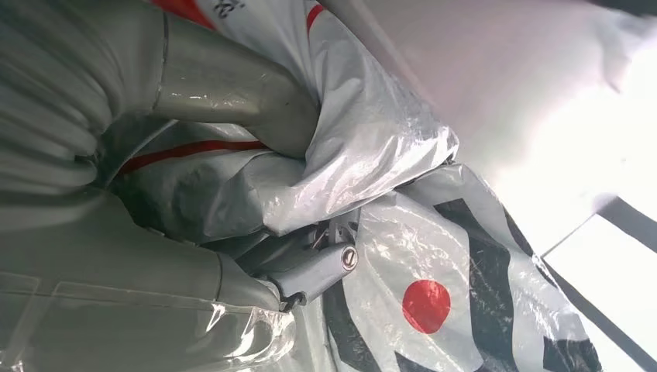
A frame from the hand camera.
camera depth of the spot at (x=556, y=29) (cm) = 20.5
